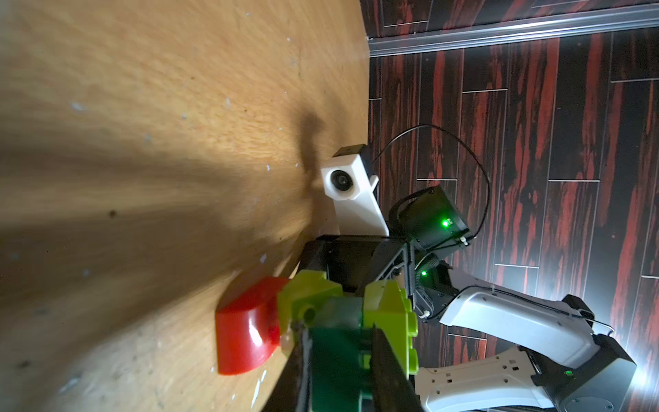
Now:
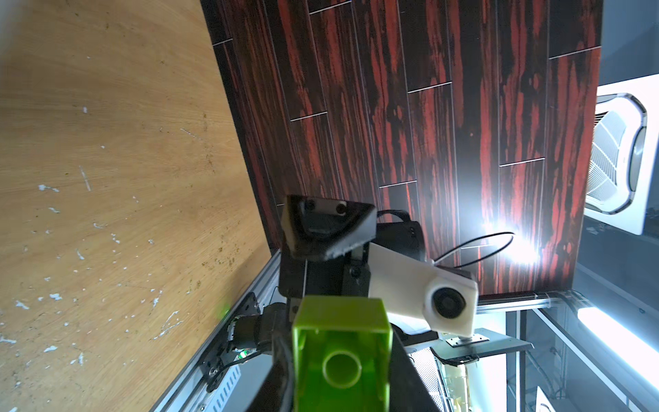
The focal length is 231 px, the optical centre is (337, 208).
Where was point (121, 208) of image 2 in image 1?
hidden
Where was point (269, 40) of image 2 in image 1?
[416, 106]
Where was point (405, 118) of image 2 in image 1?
[540, 203]
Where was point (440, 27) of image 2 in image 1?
[597, 129]
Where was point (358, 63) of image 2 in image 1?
[501, 143]
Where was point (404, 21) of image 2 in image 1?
[558, 116]
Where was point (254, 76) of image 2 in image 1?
[392, 133]
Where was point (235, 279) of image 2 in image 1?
hidden
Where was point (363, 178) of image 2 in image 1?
[480, 251]
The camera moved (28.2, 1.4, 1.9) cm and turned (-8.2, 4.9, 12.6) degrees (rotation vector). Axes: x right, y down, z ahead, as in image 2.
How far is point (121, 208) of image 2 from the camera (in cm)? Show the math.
Match in image 1: hidden, so can't triangulate
Depth by eye ≈ 33.3 cm
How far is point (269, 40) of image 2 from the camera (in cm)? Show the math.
Match in image 1: (416, 106)
Lens distortion: small, but non-square pixels can throw off triangulation
Depth by eye ≈ 62.2 cm
